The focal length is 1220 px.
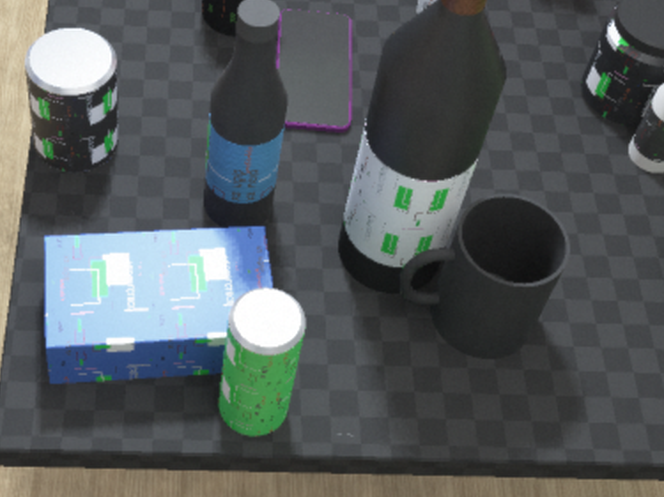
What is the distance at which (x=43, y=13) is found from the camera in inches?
94.52

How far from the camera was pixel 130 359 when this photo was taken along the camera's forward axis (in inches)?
35.94

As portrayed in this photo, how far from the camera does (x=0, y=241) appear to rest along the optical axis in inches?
82.17

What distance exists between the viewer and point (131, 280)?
922 mm

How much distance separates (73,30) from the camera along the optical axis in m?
0.987

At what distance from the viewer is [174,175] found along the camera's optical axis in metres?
1.054

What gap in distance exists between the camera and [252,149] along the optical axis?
0.939 meters

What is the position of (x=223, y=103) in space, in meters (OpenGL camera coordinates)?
(-0.082, 0.110, -0.913)

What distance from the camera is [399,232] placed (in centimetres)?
94.2

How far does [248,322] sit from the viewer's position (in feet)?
2.708
